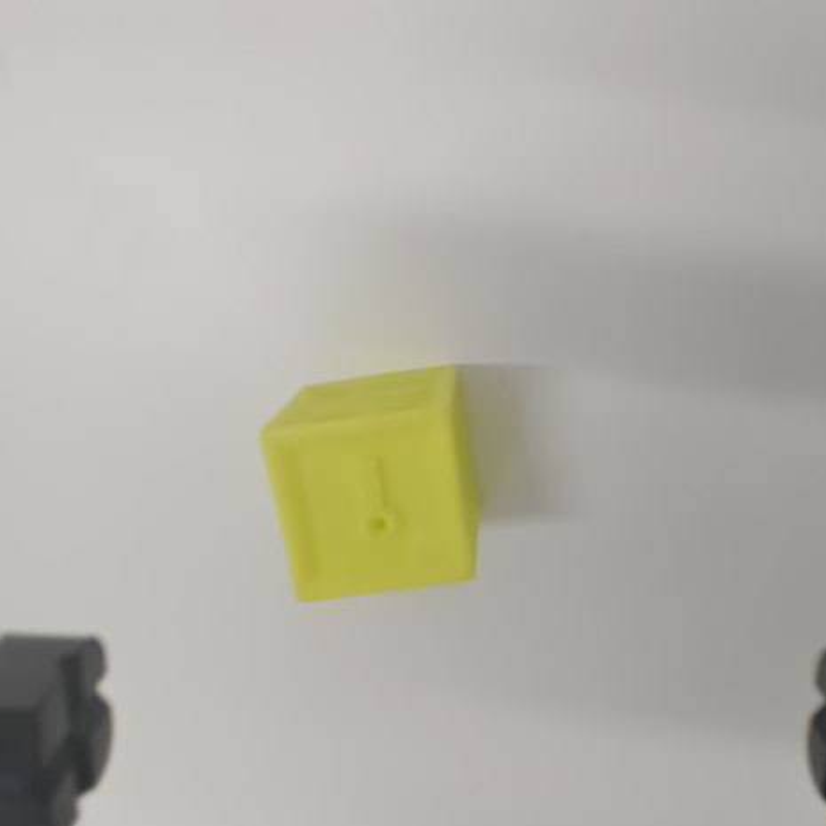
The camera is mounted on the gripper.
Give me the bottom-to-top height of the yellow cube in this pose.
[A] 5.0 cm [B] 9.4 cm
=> [A] 5.0 cm
